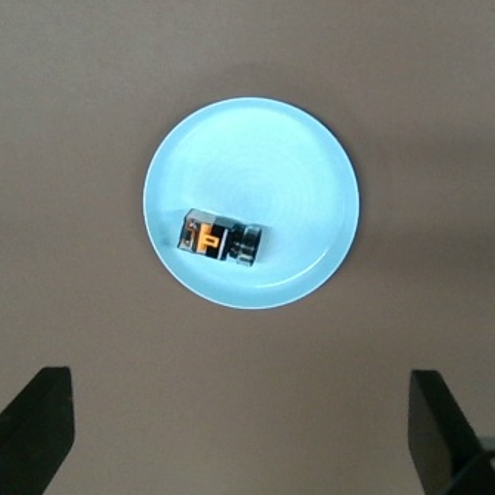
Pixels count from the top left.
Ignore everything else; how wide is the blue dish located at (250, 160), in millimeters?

186 millimeters

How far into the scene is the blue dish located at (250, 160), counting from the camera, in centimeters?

50.0 centimeters

